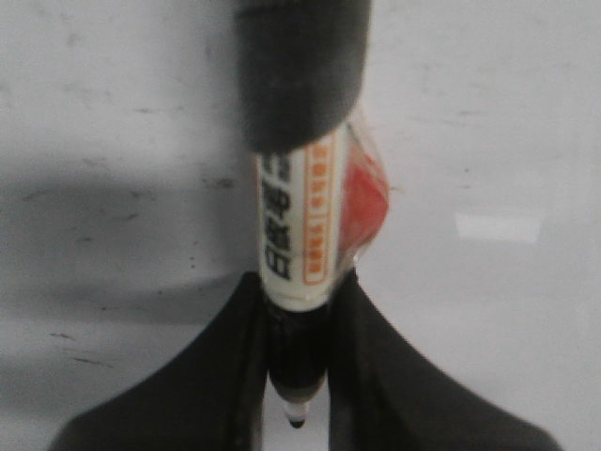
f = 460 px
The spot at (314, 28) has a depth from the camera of 7 centimetres.
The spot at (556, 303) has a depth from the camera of 13 centimetres.
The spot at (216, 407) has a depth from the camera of 6 centimetres.
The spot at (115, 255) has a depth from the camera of 12 centimetres.
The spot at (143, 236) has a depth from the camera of 12 centimetres.
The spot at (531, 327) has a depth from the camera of 13 centimetres.
